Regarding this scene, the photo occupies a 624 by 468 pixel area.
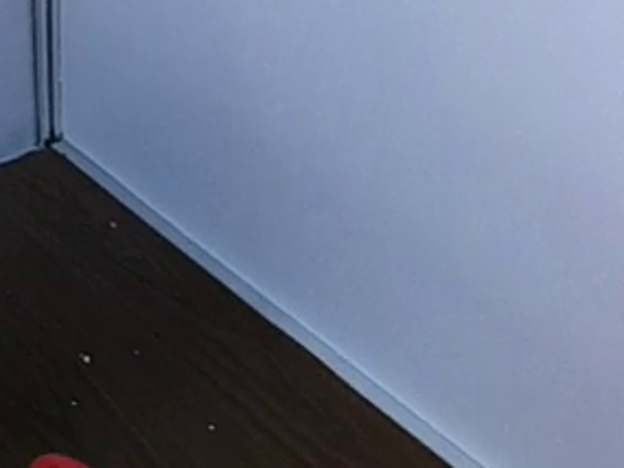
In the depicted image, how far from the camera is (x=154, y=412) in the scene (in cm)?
62.2

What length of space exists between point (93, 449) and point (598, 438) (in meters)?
0.41

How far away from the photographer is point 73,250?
0.78 meters

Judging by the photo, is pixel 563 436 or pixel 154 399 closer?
pixel 563 436

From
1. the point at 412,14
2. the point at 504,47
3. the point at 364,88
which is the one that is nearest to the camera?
the point at 504,47

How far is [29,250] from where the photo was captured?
0.77m

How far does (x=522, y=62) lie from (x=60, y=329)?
18.82 inches

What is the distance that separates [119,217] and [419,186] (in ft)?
1.29

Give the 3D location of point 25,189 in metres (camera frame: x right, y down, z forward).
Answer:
(-0.349, -0.059, 0.863)

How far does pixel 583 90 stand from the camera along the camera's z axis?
1.545 ft

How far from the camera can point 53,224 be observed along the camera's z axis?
0.81 m

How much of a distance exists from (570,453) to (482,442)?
0.292 feet

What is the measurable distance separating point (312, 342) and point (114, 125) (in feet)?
1.20

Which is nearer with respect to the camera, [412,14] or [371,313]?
[412,14]

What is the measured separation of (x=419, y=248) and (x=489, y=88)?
0.508 ft

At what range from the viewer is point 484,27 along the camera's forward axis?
507 mm

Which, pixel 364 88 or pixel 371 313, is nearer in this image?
pixel 364 88

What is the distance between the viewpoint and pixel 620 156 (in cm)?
46.7

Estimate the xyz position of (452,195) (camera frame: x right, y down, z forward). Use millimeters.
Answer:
(109, -31, 574)

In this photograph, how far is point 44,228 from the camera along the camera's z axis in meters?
0.80

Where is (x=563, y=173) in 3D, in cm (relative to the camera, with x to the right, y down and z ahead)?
(17.6, -4.4, 50.1)

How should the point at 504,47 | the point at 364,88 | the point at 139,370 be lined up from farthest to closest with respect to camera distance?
1. the point at 139,370
2. the point at 364,88
3. the point at 504,47

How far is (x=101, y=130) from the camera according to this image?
0.90 meters
